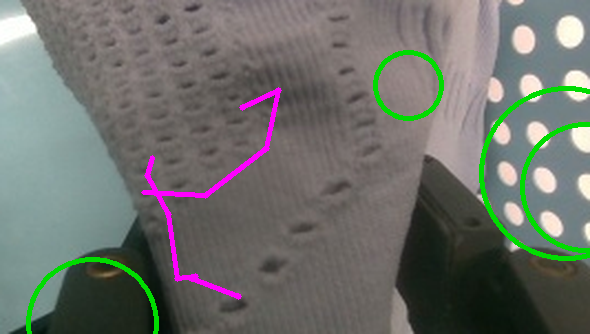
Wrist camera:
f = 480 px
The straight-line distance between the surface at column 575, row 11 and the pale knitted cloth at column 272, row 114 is 10.3 cm.
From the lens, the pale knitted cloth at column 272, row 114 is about 7.1 cm away.
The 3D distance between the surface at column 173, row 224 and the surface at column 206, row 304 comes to 1.3 cm.
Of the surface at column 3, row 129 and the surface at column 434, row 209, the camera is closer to the surface at column 434, row 209.
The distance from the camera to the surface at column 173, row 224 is 7.1 cm.
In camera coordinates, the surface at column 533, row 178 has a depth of 16.3 cm.
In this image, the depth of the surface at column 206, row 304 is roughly 7.1 cm.
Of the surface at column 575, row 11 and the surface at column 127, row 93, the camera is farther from the surface at column 575, row 11.
